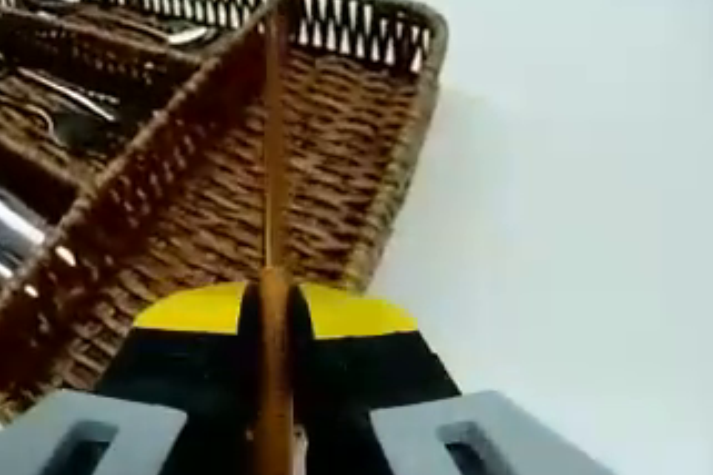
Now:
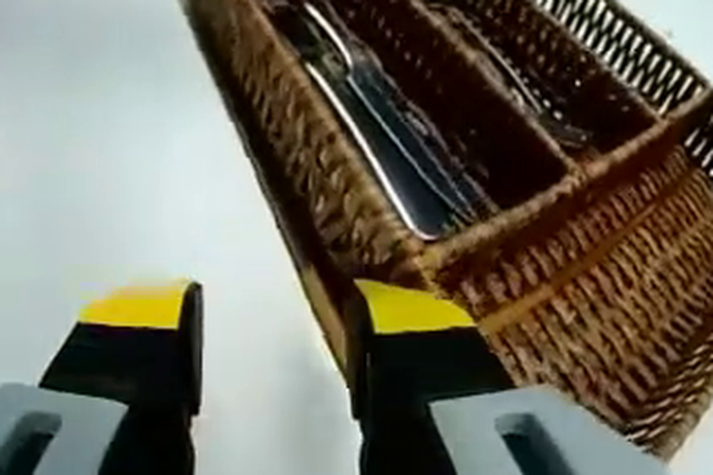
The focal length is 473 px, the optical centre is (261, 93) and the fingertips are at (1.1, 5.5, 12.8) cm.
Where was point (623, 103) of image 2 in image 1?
[171, 70]
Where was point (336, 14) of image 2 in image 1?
out of view
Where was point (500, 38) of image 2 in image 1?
[72, 68]
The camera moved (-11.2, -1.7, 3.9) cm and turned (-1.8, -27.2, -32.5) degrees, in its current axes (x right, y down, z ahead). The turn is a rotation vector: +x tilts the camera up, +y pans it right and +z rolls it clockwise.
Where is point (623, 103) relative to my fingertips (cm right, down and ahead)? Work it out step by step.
In image 1: (171, 70)
Lens distortion: too large to triangulate
Depth by eye ~ 20.0 cm
Right of the camera ~ 19.5 cm
Down from the camera ~ 0.5 cm
Offset = (right, down, depth) - fingertips = (19.5, 0.5, 20.0) - (1.1, 5.5, 12.8) = (18.4, -5.0, 7.2) cm
Would closing now pinch that exact spot? no
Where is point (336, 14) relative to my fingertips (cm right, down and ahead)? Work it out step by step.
In image 1: out of view, so can't triangulate
Depth by eye ~ 29.4 cm
Right of the camera ~ 4.8 cm
Down from the camera ~ -5.0 cm
Offset = (right, down, depth) - fingertips = (4.8, -5.0, 29.4) - (1.1, 5.5, 12.8) = (3.7, -10.5, 16.6) cm
Would closing now pinch that exact spot? no
